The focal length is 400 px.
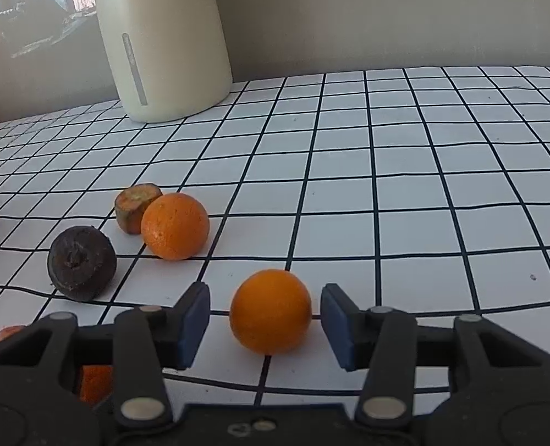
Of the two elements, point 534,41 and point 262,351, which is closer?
point 262,351

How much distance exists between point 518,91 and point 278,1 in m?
0.298

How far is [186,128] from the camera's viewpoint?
0.396 metres

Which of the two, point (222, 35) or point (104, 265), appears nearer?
point (104, 265)

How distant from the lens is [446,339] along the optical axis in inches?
3.45

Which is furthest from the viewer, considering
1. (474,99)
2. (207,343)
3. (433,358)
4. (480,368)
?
(474,99)

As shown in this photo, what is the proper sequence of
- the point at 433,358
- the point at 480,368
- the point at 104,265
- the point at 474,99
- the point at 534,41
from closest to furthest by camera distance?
1. the point at 480,368
2. the point at 433,358
3. the point at 104,265
4. the point at 474,99
5. the point at 534,41

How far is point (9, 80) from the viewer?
0.578 meters

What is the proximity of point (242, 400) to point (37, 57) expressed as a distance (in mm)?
635

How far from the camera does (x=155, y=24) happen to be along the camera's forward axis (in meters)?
0.359

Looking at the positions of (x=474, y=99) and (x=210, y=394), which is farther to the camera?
(x=474, y=99)

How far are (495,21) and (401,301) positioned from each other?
0.417m

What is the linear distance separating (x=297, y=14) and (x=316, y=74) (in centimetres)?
8.1

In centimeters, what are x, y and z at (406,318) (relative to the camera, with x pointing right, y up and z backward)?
(3.0, -2.3, -9.1)

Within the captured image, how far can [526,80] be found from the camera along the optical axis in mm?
373

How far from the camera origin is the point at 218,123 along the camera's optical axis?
1.289ft

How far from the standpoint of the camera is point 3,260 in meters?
0.261

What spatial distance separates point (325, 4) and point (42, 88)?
473 mm

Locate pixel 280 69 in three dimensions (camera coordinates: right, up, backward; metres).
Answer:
(0.008, 0.196, -0.500)

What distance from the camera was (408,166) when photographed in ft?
0.909

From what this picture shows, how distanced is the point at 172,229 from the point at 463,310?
0.504ft

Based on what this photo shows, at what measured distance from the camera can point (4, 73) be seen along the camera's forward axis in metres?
0.573

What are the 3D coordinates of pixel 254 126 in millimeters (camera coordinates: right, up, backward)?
(-19, 89, -372)
